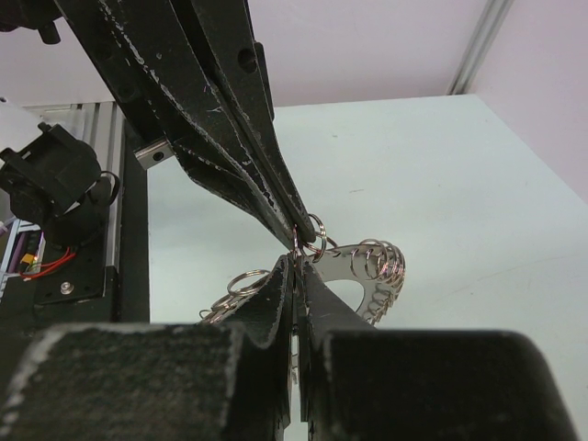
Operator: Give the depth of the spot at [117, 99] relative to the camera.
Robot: about 0.163 m
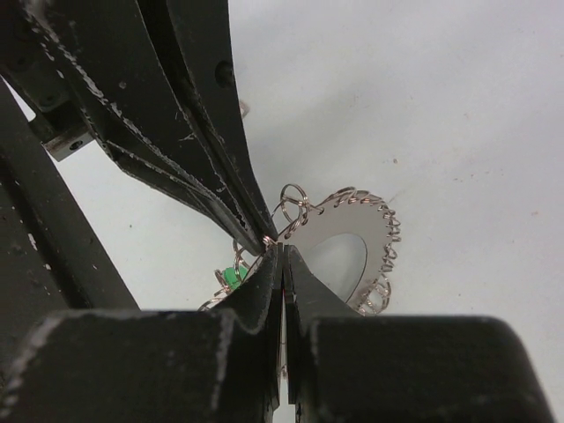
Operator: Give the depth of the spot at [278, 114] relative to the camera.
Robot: about 0.312 m
